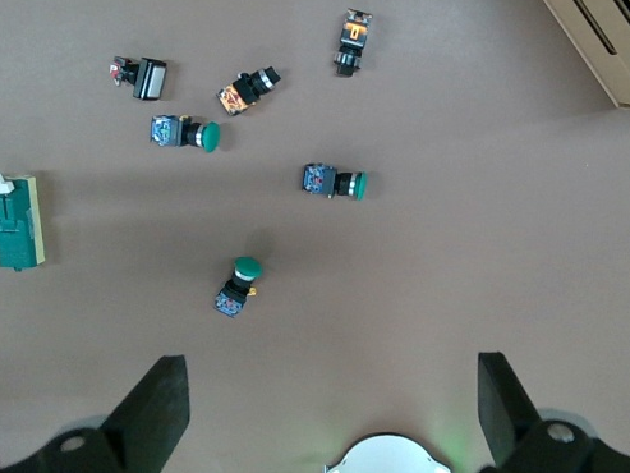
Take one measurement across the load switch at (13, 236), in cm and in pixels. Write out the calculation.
Physical span ≈ 12.8 cm
Opposite edges: (6, 176), (17, 270)
Apparent span = sqrt((17 - 6)^2 + (270 - 176)^2) = 95 px
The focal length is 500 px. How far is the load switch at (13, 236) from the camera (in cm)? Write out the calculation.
Depth = focal length * physical span / apparent span = 500 * 12.8 / 95 = 67.4 cm
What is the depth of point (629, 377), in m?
0.705
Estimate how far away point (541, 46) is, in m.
0.614
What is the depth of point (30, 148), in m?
0.652
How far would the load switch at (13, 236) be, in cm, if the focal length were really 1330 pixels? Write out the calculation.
Depth = focal length * physical span / apparent span = 1330 * 12.8 / 95 = 179.2 cm
